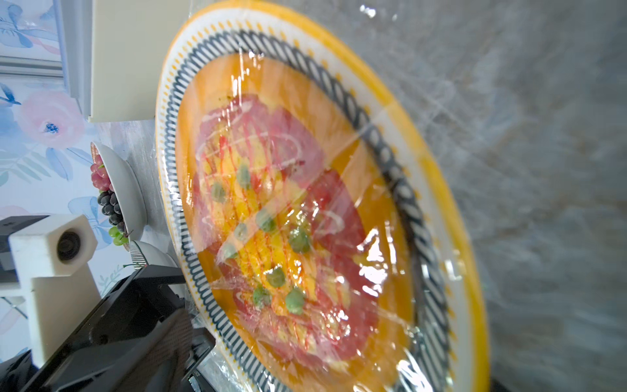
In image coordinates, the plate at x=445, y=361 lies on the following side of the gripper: right.
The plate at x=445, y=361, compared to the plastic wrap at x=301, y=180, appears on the right side in the image.
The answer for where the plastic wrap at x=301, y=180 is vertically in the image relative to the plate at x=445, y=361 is up.
